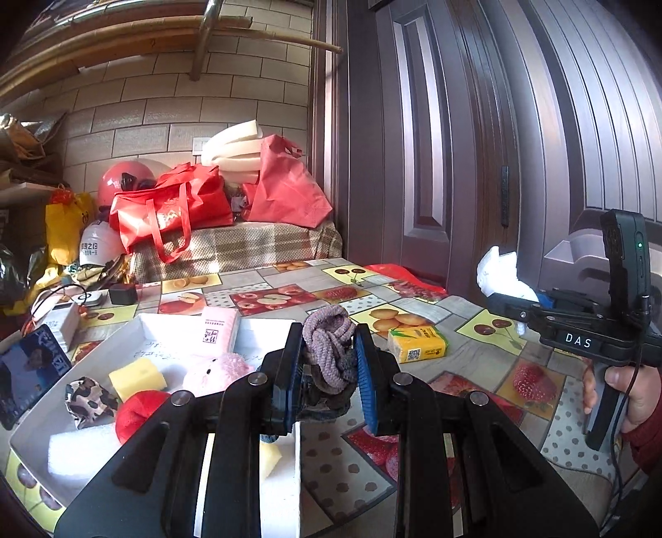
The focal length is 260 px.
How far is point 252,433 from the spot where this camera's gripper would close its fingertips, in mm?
77

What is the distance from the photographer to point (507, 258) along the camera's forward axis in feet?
0.641

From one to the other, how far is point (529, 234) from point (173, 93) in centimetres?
145.4

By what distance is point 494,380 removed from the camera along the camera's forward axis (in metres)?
0.243

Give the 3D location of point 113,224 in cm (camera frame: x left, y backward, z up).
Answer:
(70.4, -60.9, 15.2)

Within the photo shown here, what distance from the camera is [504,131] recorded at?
0.432 metres

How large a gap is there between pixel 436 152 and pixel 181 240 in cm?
89.1

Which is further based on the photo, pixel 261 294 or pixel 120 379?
pixel 261 294

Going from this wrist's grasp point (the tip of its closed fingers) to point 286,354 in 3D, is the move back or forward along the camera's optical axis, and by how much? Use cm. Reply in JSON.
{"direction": "back", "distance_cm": 3.7}

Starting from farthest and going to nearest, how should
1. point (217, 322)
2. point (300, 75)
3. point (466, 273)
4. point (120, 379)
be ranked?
point (300, 75) > point (466, 273) > point (217, 322) > point (120, 379)

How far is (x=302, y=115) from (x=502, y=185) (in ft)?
3.444

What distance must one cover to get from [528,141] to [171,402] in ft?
2.678

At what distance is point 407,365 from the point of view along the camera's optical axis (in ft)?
0.977

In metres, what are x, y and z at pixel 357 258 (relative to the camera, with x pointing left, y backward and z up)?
(-0.121, -1.009, 0.052)

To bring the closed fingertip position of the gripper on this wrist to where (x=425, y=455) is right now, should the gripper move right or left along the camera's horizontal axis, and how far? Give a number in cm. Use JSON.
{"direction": "right", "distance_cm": 2.4}

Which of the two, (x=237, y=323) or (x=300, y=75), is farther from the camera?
(x=300, y=75)

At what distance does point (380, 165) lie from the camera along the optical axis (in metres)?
0.976

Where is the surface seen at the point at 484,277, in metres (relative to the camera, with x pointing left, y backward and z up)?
(-0.144, -0.202, -0.006)

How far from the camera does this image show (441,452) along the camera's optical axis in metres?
0.047

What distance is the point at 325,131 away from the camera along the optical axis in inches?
38.00

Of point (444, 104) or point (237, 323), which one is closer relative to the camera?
point (237, 323)

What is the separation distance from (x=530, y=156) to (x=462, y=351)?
0.571m

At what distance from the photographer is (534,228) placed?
50.3 centimetres

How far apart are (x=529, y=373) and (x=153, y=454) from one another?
0.379m

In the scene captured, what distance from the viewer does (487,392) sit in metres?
0.226

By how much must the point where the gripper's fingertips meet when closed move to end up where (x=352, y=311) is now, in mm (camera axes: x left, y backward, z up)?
(-47, -335, -39)

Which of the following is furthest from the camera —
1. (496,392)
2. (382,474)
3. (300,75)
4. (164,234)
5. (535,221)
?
(300,75)
